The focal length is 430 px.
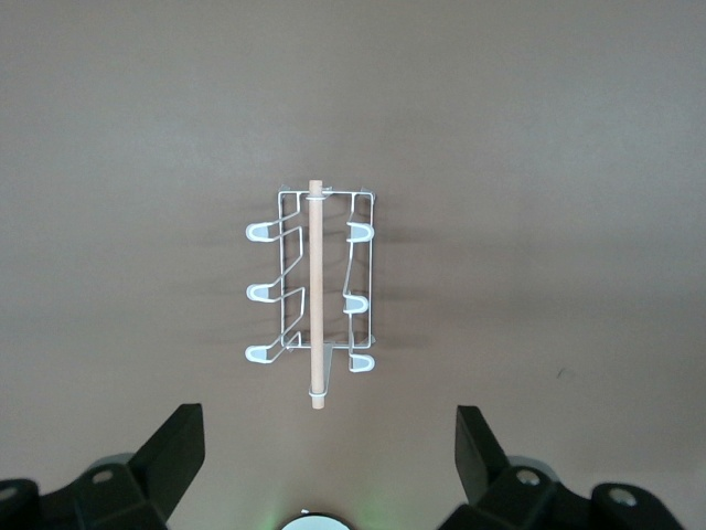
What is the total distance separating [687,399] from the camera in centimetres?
66.4

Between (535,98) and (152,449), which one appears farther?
(535,98)

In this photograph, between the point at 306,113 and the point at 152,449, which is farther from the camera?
the point at 306,113

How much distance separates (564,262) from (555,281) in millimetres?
30

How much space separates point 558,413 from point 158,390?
0.627 metres

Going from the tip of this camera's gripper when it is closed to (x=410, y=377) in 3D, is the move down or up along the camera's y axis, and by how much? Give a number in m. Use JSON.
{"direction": "down", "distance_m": 0.102}

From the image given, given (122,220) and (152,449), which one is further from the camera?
(122,220)

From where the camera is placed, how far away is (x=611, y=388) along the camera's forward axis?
0.661 meters

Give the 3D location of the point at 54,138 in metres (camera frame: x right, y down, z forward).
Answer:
(-0.420, -0.182, 0.589)

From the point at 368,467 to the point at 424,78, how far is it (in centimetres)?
59.0

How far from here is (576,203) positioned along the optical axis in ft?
1.993

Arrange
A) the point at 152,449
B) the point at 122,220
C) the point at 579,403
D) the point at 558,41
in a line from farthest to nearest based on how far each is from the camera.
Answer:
the point at 579,403 → the point at 122,220 → the point at 558,41 → the point at 152,449

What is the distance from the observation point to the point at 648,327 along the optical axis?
0.642 m

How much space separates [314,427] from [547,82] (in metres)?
0.607

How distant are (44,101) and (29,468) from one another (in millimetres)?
570

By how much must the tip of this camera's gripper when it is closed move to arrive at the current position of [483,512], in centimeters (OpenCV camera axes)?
(3.6, -1.3, -7.8)

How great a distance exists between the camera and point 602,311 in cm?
63.8

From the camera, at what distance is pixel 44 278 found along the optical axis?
0.627 meters

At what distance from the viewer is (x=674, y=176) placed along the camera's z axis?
60.0 cm

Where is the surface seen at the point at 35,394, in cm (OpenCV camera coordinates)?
(-50.0, 19.5, 66.1)

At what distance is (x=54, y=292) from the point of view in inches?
24.82

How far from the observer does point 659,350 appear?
2.130 feet

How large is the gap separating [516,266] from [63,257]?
2.178 ft

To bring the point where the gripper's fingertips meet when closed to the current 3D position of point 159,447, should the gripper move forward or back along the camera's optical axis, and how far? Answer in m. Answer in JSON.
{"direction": "back", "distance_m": 0.045}

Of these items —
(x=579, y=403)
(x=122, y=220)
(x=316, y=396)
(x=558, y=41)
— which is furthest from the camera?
(x=579, y=403)

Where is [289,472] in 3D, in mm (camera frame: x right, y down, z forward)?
(-108, 326, 687)

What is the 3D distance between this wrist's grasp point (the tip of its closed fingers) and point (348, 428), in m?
0.542
